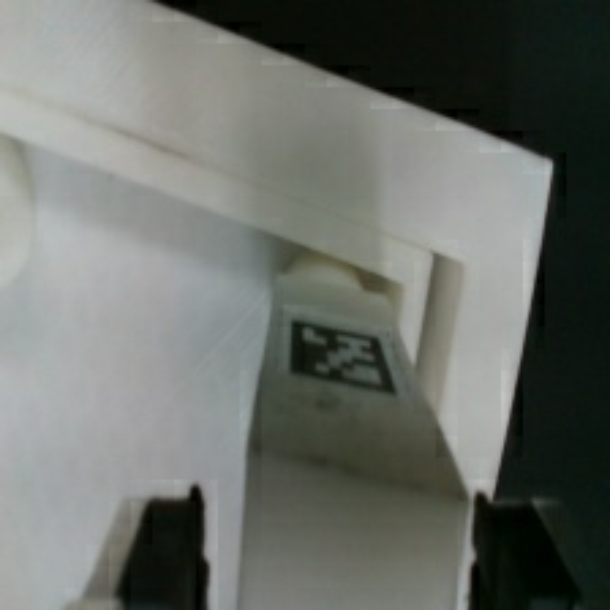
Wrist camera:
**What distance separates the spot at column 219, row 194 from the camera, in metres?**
0.118 m

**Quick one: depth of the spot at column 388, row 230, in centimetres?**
12.1 cm

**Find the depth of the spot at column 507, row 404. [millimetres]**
128 mm

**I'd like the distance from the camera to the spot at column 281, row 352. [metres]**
0.087 m

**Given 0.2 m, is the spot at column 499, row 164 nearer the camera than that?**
yes

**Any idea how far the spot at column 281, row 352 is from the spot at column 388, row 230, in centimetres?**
4.6 cm

